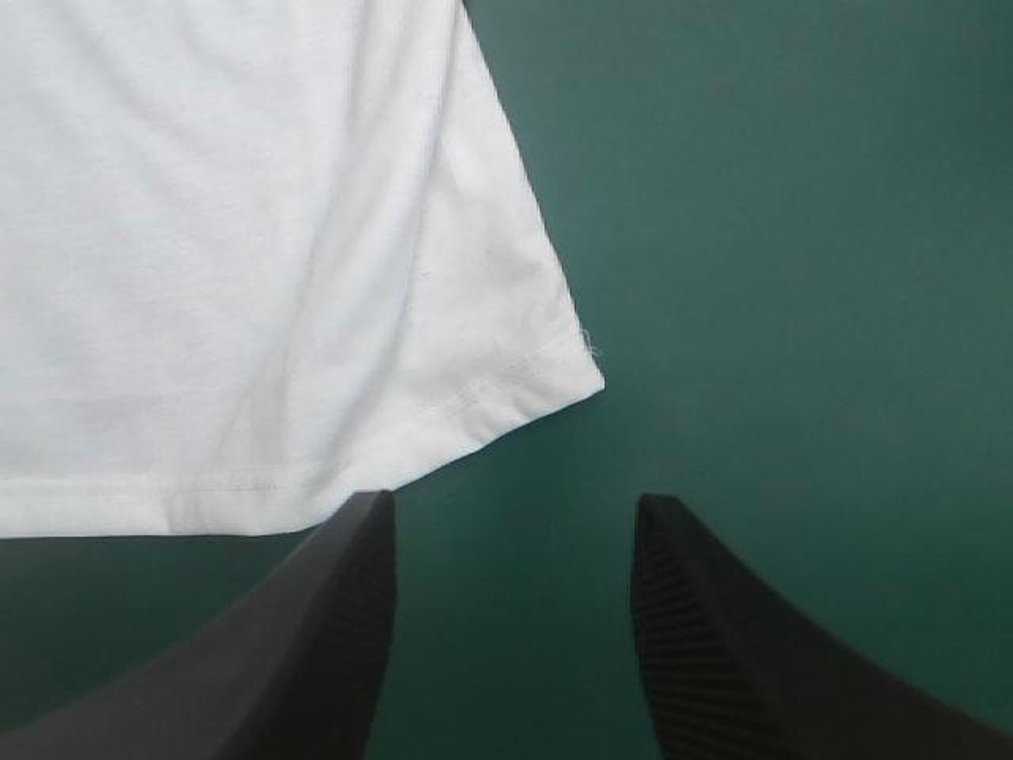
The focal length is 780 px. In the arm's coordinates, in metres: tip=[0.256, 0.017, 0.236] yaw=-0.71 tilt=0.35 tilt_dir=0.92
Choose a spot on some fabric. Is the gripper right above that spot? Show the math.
Fabric: pixel (282, 285)
Going straight down, the gripper lands at: (515, 431)
Gap right in the picture ≈ -0.081 m
Gap up in the picture ≈ 0.049 m
Picture right, in the arm's axes = (cos(yaw), sin(yaw)) = (cos(-0.71), sin(-0.71)) = (0.758, -0.652)
Picture up, in the arm's axes = (-sin(yaw), cos(yaw)) = (0.652, 0.758)
Move = gap right × picture right + gap up × picture up = -0.081 × (0.758, -0.652) + 0.049 × (0.652, 0.758) = (-0.029, 0.090) m
Target = tip + move = (0.256, 0.017) + (-0.029, 0.090) = (0.227, 0.107) m
Length of the move = √((-0.029)² + 0.090²) = 0.095 m
Lined up (within 0.02 m)? 0.095 ≥ 0.02, so no
